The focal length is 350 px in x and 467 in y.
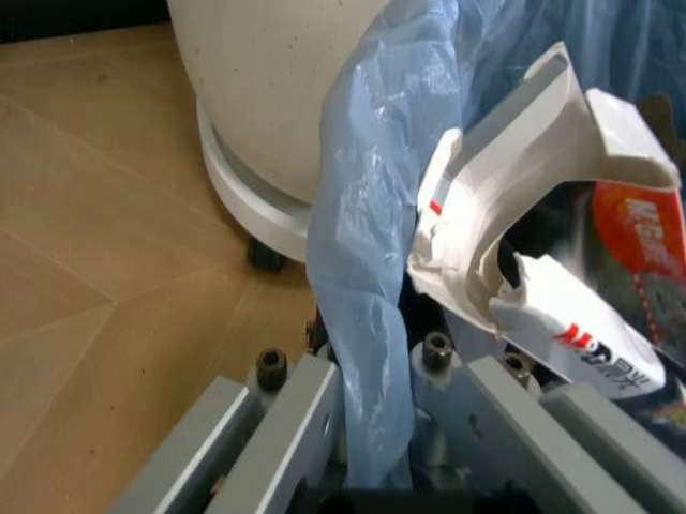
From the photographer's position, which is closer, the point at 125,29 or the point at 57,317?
the point at 57,317

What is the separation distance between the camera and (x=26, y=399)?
401 mm

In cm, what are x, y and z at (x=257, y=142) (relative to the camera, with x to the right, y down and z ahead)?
(-8.1, -8.6, 34.2)

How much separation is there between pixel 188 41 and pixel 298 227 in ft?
0.601

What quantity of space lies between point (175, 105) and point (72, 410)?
15.50 inches

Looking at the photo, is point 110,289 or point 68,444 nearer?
point 68,444

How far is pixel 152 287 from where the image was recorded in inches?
18.68

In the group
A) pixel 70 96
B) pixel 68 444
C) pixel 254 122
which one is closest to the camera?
pixel 254 122

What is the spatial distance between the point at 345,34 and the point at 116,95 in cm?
53.9

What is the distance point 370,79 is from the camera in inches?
4.07

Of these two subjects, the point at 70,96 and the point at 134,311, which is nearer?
the point at 134,311

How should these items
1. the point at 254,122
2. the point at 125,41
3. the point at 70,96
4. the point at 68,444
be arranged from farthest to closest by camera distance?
1. the point at 125,41
2. the point at 70,96
3. the point at 68,444
4. the point at 254,122

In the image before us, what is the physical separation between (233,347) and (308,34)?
32.0 centimetres

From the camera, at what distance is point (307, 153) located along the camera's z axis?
32.5 centimetres

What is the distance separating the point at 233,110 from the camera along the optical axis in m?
0.333

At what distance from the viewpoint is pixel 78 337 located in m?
0.435

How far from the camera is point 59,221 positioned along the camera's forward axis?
1.621ft

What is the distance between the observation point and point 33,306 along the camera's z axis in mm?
442

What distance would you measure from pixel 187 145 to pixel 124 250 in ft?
0.548

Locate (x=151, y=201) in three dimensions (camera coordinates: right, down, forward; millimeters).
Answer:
(-287, -65, 526)

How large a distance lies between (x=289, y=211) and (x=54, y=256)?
13.32 inches

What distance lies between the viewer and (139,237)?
0.501 m

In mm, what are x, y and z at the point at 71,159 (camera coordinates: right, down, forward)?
(-420, -117, 537)
